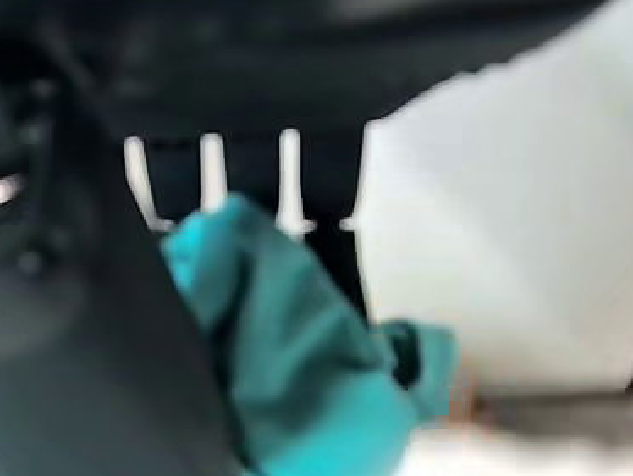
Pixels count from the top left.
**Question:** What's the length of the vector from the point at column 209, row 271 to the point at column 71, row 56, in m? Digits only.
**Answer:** 0.050

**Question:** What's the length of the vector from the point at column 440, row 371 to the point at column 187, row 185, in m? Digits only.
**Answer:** 0.077

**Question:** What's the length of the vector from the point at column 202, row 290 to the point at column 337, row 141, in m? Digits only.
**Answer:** 0.047

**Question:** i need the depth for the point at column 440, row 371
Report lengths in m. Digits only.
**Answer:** 0.128

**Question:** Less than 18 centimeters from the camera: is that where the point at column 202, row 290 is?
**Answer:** yes

